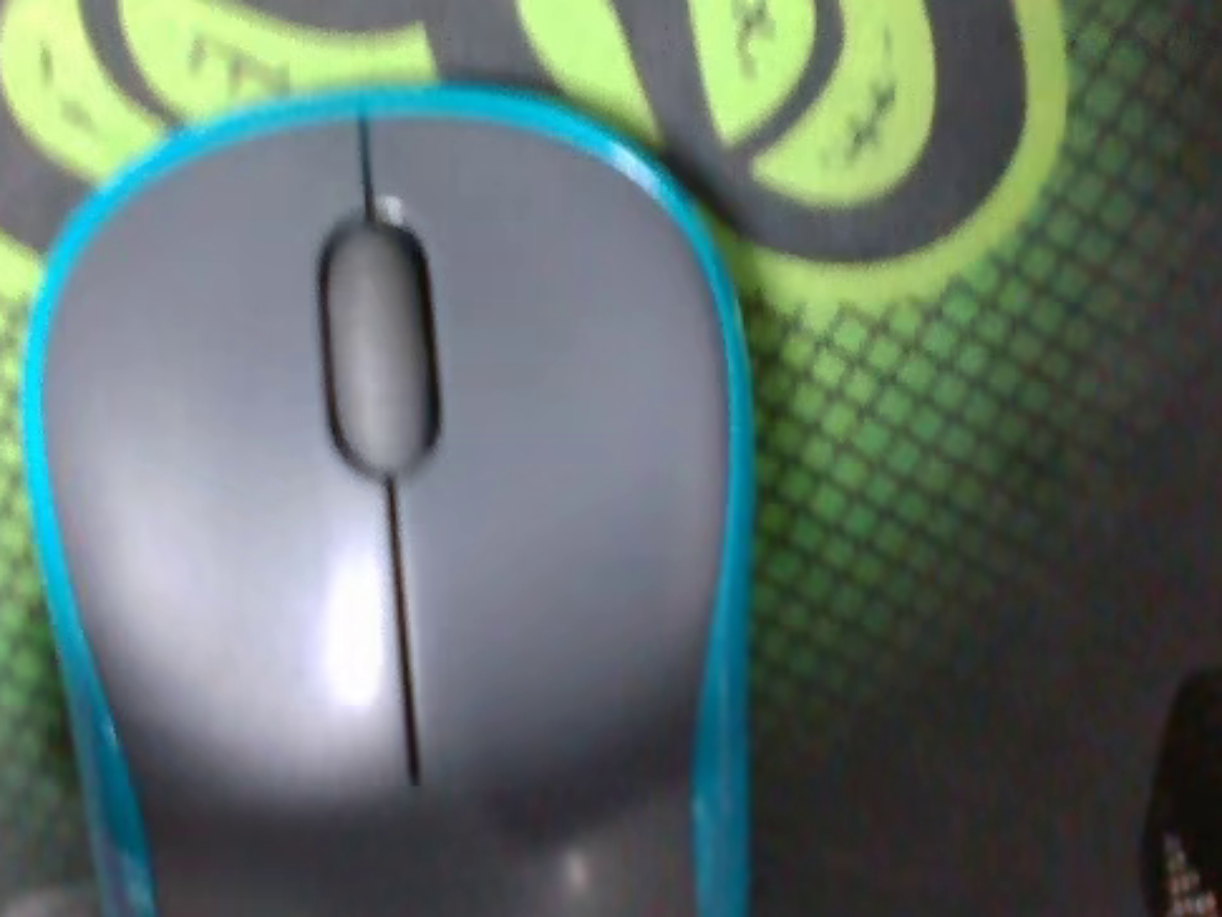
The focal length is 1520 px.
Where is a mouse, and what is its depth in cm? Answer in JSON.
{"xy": [386, 399], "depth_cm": 11.4}
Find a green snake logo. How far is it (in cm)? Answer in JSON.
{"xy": [807, 6], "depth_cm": 13.1}
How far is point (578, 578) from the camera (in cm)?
11.1
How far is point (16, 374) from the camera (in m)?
0.137
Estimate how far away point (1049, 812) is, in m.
0.155
